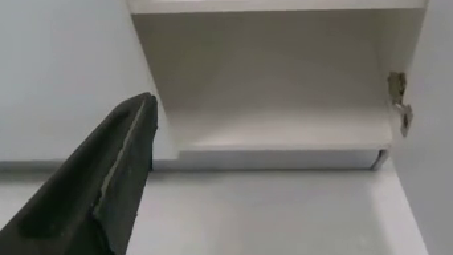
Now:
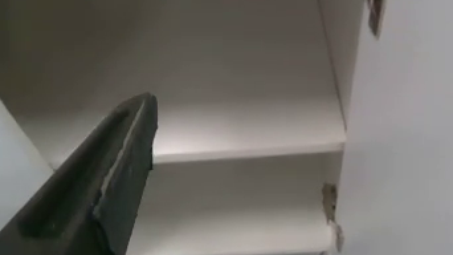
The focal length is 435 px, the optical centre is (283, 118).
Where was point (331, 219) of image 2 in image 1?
[398, 102]
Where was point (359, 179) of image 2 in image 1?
[445, 26]
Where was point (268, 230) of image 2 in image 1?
[328, 125]
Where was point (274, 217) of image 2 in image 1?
[334, 113]
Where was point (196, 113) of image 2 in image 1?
out of view
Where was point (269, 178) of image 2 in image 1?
[328, 79]
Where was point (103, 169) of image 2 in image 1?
on the gripper
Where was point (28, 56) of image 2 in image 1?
out of view
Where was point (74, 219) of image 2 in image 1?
on the gripper
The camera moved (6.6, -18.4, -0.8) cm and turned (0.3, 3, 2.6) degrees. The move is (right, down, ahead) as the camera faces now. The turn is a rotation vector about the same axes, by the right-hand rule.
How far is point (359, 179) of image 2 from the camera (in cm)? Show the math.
Same point in image 1: (445, 26)
Lens distortion: small
With the camera's turn undone = (445, 26) rotated by (-0.3, -3, -2.6) degrees = (415, 23)
Shift in y = 23 - 179 = -156 px
Pixels from centre = 23 - 118 = -95 px
Depth = (focal length * move down - pixels from centre * move ahead) / shift = (435 * (-18.4) - (-95) * (-0.8)) / (-156) = (-8004 - 76) / (-156) = -8080 / (-156) = 51.8 cm
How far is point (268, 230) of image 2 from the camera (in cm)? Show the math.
Same point in image 1: (328, 125)
Lens distortion: small
With the camera's turn undone = (328, 125) rotated by (-0.3, -3, -2.6) degrees = (305, 126)
Shift in y = 126 - 230 = -104 px
Pixels from centre = 126 - 118 = 8 px
Depth = (focal length * move down - pixels from centre * move ahead) / shift = (435 * (-18.4) - 8 * (-0.8)) / (-104) = (-8004 - (-6.4)) / (-104) = -7997.6 / (-104) = 76.9 cm
